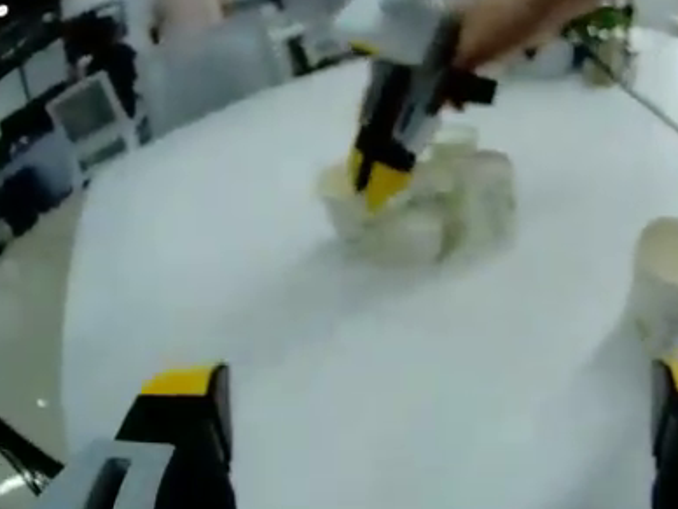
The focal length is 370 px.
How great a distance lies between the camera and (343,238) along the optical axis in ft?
1.246

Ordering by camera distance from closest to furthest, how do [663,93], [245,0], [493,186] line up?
[493,186] < [663,93] < [245,0]

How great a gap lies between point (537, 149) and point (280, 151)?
43.7 cm

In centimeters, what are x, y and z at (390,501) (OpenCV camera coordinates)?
(2.2, 16.2, 20.4)

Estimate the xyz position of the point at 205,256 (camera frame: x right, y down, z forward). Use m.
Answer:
(-0.174, 0.006, 0.459)

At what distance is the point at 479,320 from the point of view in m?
0.290

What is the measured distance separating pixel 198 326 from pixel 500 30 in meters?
0.384

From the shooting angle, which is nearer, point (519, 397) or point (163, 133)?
point (519, 397)

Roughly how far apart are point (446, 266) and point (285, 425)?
0.682ft

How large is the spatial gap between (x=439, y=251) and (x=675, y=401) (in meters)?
0.290

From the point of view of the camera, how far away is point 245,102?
1.020 meters

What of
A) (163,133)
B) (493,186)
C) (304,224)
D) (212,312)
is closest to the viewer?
(493,186)

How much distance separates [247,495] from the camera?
227 millimetres

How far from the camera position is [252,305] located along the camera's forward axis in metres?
0.374

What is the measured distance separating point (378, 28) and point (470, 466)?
297mm

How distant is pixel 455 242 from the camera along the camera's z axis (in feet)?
1.164

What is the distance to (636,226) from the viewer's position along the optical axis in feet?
1.003

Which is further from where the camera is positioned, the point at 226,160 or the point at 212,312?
the point at 226,160

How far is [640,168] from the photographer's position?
0.374 meters

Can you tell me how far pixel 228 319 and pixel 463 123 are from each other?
48.6 cm

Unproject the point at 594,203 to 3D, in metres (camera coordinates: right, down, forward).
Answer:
(0.291, -0.053, 0.352)

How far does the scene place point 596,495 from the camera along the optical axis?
0.157 m

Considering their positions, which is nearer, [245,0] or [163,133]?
[163,133]
